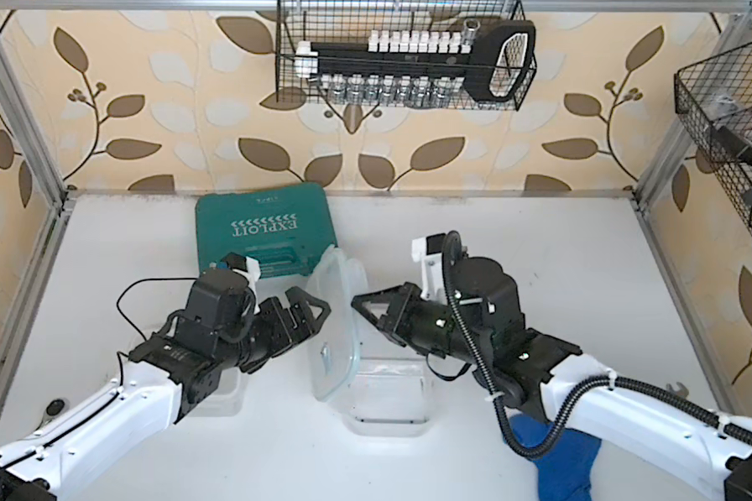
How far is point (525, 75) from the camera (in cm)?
86.9
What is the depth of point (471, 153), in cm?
119.5
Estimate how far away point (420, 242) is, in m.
0.787
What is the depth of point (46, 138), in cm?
117.2
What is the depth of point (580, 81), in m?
1.075
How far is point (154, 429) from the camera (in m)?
0.577
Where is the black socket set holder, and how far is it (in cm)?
(395, 70), 86.6 cm
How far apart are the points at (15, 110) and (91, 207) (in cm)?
22.3
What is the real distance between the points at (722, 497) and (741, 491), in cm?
3.8
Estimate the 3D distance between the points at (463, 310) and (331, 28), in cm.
53.4
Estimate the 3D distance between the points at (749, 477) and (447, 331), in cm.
32.1
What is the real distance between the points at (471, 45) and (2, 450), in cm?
72.4
